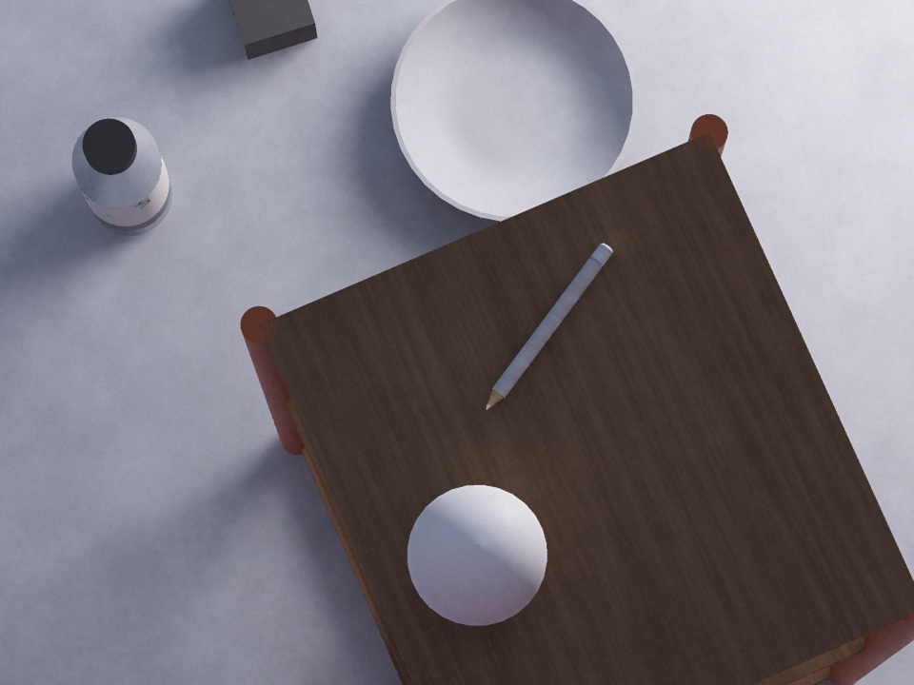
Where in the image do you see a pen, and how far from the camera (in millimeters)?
[549, 323], 1874 millimeters

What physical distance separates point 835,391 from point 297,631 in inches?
13.81

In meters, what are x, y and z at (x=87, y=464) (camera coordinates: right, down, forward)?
(-0.220, 0.073, 2.292)

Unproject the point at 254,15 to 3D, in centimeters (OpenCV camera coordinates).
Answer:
(-12.1, -19.5, 229.6)

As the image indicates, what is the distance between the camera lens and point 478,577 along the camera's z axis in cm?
179.8

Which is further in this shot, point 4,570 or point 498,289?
point 4,570

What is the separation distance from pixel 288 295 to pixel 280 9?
0.562ft

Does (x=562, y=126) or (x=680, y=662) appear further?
(x=562, y=126)

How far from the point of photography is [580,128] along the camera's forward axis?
231.9 centimetres

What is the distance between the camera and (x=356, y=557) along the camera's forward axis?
6.774 ft

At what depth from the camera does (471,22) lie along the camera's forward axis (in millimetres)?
2319

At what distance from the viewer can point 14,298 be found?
2308 mm

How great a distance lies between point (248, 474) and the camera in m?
2.29

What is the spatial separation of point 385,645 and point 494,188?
0.28 m

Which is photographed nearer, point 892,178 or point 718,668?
point 718,668

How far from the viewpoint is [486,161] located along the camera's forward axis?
2.32 meters

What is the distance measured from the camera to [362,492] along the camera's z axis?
6.131 ft

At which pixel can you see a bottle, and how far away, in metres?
(122, 176), 2.195 metres

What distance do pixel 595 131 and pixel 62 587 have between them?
419 millimetres
